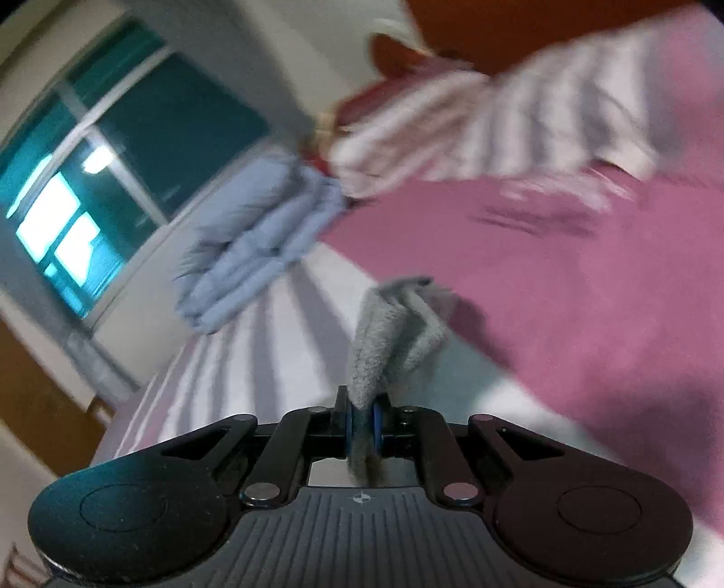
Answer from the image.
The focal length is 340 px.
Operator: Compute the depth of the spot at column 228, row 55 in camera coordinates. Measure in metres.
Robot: 1.198 m.
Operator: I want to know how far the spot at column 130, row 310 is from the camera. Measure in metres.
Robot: 1.503 m.
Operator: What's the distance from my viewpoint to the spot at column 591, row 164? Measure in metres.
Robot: 0.303 m.
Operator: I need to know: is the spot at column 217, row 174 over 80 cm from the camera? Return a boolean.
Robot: True
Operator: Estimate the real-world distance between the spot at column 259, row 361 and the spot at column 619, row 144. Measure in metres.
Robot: 0.543 m.
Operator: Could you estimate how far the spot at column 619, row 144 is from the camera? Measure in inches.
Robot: 10.2 in.
